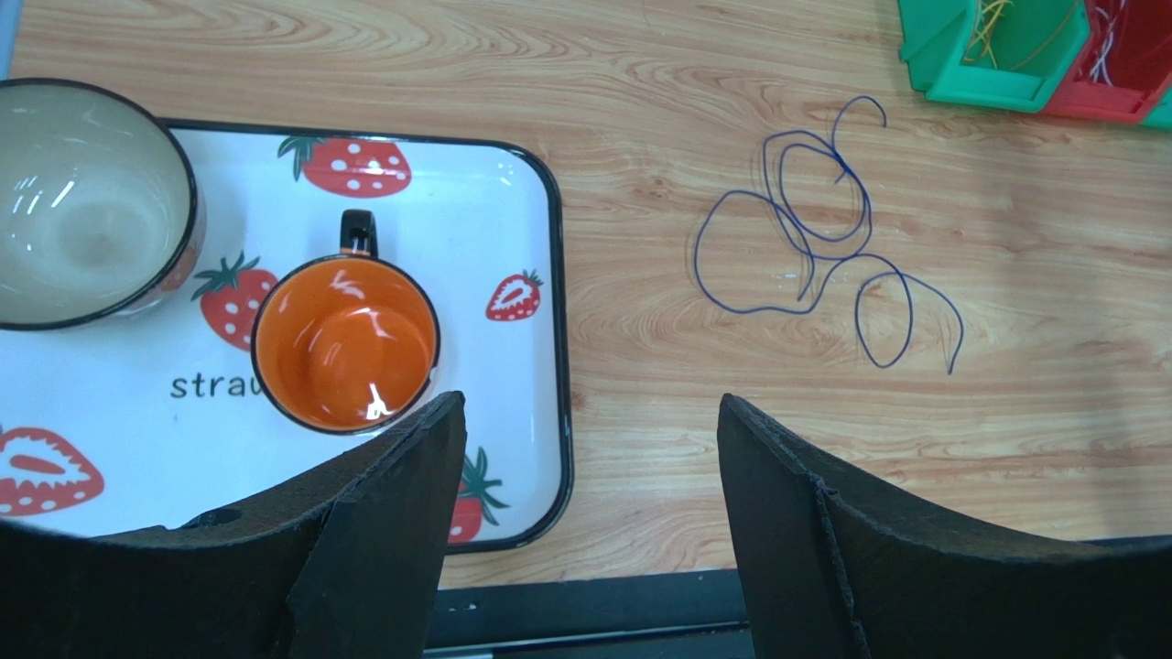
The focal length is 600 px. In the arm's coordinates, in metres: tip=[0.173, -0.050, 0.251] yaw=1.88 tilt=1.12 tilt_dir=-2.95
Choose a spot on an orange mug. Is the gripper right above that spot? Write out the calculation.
Orange mug: at (348, 323)
Spot straight below the gripper: (502, 449)
Error right in the image: about -0.097 m
Error up in the image: about 0.073 m
Image right, in the arm's axes = (cos(yaw), sin(yaw)) = (cos(1.88), sin(1.88)) = (-0.304, 0.953)
Image up, in the arm's axes = (-sin(yaw), cos(yaw)) = (-0.953, -0.304)
Move = error right * image right + error up * image up = -0.097 * (-0.304, 0.953) + 0.073 * (-0.953, -0.304) = (-0.040, -0.115) m
New position = tip + move = (0.173, -0.050) + (-0.040, -0.115) = (0.133, -0.165) m
Distance to move = sqrt((-0.040)^2 + (-0.115)^2) = 0.122 m
Lined up (within 0.02 m)? 0.122 >= 0.02, so no
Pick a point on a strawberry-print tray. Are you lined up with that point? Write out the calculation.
Strawberry-print tray: at (148, 436)
Spot straight below the gripper: (502, 449)
Error right in the image: about -0.200 m
Error up in the image: about 0.004 m
Image right, in the arm's axes = (cos(yaw), sin(yaw)) = (cos(1.88), sin(1.88)) = (-0.304, 0.953)
Image up, in the arm's axes = (-sin(yaw), cos(yaw)) = (-0.953, -0.304)
Move = error right * image right + error up * image up = -0.200 * (-0.304, 0.953) + 0.004 * (-0.953, -0.304) = (0.057, -0.192) m
New position = tip + move = (0.173, -0.050) + (0.057, -0.192) = (0.230, -0.242) m
Distance to move = sqrt(0.057^2 + (-0.192)^2) = 0.200 m
Lined up (within 0.02 m)? 0.200 >= 0.02, so no
